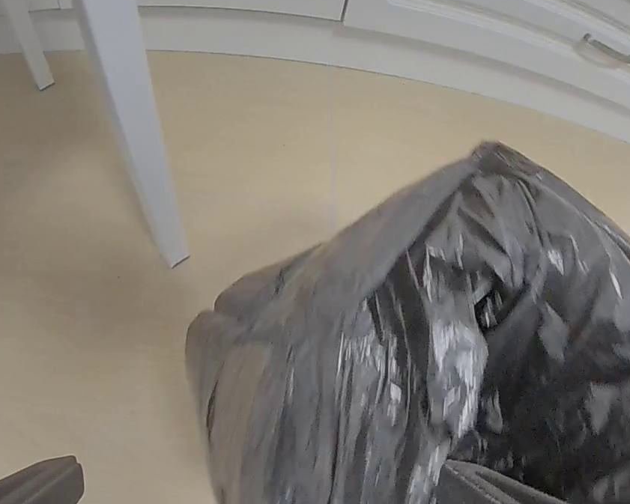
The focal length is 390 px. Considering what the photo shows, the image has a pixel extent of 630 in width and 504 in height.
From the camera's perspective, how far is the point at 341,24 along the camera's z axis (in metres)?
0.506

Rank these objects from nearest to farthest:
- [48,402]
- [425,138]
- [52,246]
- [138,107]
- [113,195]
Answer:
[138,107] < [48,402] < [52,246] < [113,195] < [425,138]

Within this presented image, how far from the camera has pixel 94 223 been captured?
397mm

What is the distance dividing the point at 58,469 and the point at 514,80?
0.715m

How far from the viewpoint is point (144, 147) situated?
23.4 cm

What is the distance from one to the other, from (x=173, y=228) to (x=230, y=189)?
0.128 metres

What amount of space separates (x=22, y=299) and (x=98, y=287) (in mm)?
91

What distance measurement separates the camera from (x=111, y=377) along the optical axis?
1.090ft

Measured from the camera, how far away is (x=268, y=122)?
505 millimetres

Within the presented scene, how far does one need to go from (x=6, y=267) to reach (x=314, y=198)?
1.219 ft

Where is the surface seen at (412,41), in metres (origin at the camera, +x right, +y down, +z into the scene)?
(0.148, -0.305, 0.529)

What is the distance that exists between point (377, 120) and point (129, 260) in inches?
15.02

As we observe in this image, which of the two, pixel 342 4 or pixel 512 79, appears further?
pixel 512 79

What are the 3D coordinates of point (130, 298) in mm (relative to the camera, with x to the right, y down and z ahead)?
(-190, 47, 370)

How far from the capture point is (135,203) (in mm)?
418

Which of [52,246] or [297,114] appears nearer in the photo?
[52,246]

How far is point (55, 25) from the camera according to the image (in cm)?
45.9

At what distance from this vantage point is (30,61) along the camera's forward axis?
0.420m

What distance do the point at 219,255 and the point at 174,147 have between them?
0.533ft

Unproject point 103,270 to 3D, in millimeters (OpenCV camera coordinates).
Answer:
(-226, 18, 376)

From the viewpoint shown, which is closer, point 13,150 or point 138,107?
point 138,107

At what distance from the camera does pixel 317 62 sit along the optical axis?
0.570 m

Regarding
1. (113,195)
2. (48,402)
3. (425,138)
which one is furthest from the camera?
(425,138)
